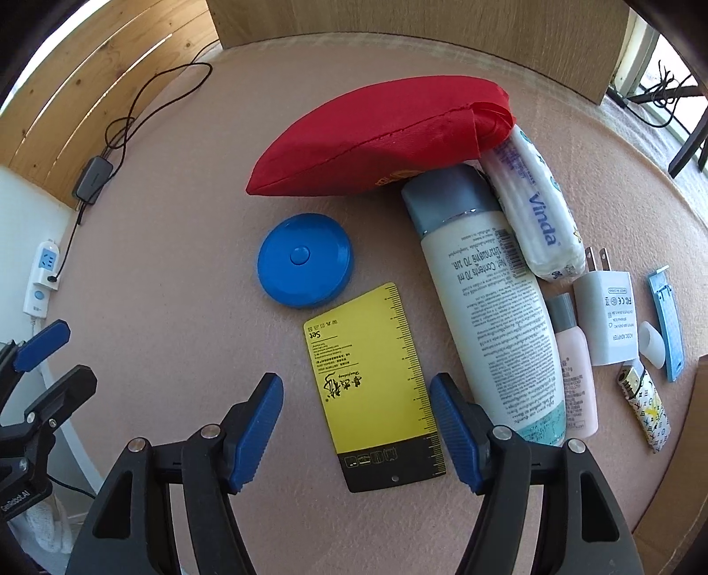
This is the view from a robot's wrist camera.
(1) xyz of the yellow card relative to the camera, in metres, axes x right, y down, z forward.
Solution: (0.008, 0.034, 0.124)
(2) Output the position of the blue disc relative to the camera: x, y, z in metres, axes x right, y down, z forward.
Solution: (-0.024, -0.022, 0.129)
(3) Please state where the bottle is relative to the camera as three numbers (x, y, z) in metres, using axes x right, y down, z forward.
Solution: (0.053, 0.005, 0.096)
